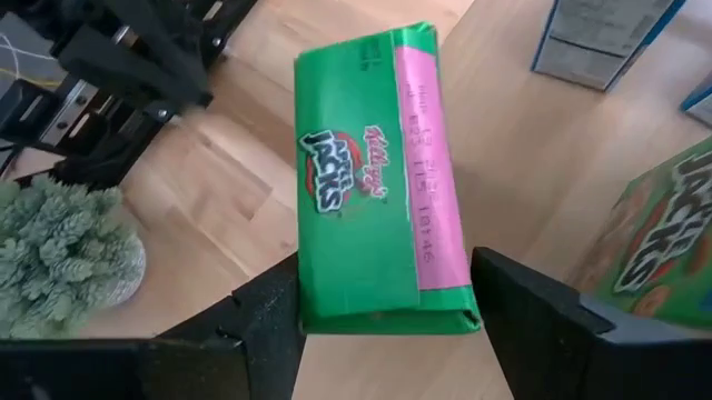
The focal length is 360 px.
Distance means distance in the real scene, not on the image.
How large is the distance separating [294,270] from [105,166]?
0.435m

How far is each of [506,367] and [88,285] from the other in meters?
0.370

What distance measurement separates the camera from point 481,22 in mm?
225

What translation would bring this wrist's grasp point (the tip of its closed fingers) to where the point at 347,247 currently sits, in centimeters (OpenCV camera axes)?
(-1.4, -0.7, -2.2)

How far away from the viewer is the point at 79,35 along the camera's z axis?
0.210 m

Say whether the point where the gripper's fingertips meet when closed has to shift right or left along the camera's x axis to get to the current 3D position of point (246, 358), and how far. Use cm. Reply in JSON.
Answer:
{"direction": "left", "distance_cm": 2.9}

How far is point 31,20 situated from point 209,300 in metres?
0.276

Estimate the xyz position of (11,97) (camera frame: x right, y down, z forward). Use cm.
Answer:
(-20.2, -6.0, 20.6)

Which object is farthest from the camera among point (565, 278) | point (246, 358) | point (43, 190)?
point (43, 190)

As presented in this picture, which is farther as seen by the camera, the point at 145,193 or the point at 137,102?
the point at 145,193

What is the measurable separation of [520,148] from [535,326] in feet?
0.505

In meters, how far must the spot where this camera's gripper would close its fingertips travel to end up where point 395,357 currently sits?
0.115

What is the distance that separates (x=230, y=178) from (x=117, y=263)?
0.137 meters

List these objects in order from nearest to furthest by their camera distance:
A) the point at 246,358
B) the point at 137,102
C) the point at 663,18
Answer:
the point at 246,358 → the point at 663,18 → the point at 137,102

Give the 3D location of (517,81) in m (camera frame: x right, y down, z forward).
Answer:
(0.093, -0.071, 0.214)

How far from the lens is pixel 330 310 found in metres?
0.085

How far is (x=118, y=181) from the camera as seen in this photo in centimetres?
43.9

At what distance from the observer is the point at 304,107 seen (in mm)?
99

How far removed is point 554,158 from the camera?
199 millimetres

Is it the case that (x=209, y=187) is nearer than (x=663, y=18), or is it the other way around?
(x=663, y=18)

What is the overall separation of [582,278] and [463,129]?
103mm

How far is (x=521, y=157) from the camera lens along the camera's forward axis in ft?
0.670

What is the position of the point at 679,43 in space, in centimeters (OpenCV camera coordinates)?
(17.0, -8.4, 19.1)

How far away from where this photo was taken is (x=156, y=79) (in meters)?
0.220

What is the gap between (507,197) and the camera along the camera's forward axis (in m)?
0.202

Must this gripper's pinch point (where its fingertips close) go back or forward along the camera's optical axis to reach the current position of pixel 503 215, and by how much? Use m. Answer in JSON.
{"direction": "forward", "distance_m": 0.091}

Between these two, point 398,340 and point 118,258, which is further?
point 118,258
